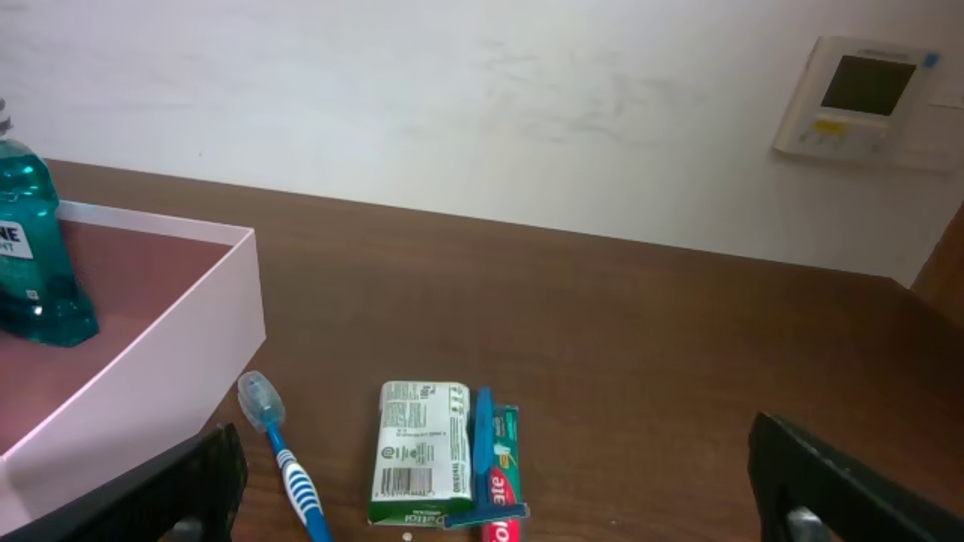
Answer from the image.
Q: In the left-right direction, how far is the blue toothbrush at pixel column 259, row 399 from the fingers? [mm]
A: left: 131 mm
Q: Move the end effector until it points at the toothpaste tube at pixel column 503, row 467 — how far in each direction, sideways and vertical? [mm]
A: right: 14 mm / down: 141 mm
Q: How far does the TCP still need to travel forward to reach the level of the blue toothbrush at pixel column 259, row 399? [mm]
A: 159 mm
Q: Advance the TCP 66 mm along its approach direction: would it remain short of the toothpaste tube at pixel column 503, row 467? Reply YES or NO.
A: YES
